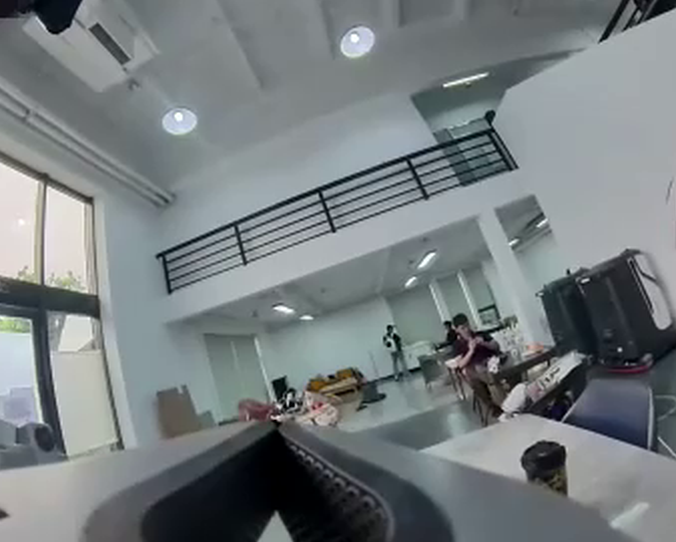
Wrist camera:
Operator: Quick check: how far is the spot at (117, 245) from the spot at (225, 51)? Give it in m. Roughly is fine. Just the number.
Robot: 3.6
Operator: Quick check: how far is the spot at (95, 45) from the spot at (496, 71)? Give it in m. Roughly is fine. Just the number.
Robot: 6.7
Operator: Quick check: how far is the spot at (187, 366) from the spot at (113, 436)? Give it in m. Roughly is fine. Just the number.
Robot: 1.9
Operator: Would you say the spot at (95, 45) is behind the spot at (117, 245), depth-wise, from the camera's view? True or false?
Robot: false
